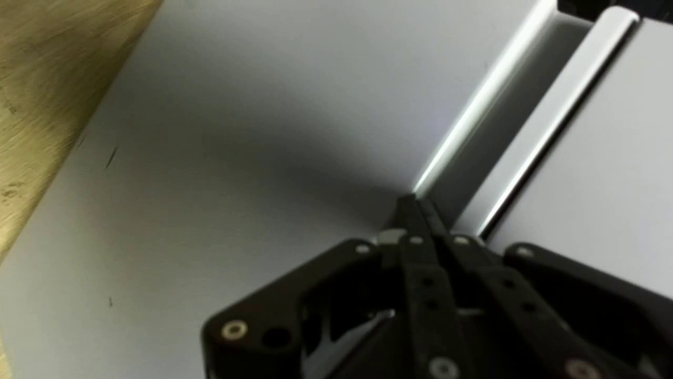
| the spot at pixel (366, 207) depth (cm) | 18.4 |
| sensor-to-spot at pixel (557, 172) distance (cm) | 15.7 |
| the spot at pixel (447, 203) depth value (cm) | 17.4 |
| camera depth of the spot at pixel (497, 282) (cm) | 9.8 |
| depth reading for the spot at pixel (387, 125) (cm) | 18.3 |
